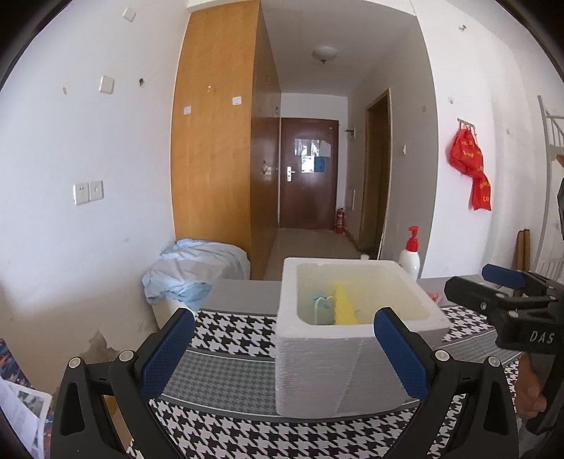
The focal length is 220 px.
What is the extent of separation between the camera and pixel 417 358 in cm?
6.4

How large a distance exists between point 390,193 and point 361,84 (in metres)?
1.89

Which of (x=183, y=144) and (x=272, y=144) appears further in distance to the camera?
(x=272, y=144)

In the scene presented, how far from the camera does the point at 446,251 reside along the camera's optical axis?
1303mm

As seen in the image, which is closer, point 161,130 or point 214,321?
point 214,321

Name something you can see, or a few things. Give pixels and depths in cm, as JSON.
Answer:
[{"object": "foam box", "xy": [352, 352], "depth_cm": 16.8}]

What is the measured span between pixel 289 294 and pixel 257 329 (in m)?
0.21

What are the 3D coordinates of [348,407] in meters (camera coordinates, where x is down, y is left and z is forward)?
(0.197, -0.079, 0.203)

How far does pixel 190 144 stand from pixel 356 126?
8.707 feet

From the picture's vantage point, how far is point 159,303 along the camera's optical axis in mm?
1060

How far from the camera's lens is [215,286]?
55.9 centimetres

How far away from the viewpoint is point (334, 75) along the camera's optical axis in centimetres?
233.3

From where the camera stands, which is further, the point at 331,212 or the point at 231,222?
the point at 331,212

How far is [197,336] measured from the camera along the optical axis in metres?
0.37

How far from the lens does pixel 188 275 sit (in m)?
1.08

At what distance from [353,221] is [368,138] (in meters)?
1.30

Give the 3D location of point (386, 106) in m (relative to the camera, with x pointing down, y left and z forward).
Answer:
(-1.579, -1.167, 1.889)

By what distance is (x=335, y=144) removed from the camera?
11.387 ft
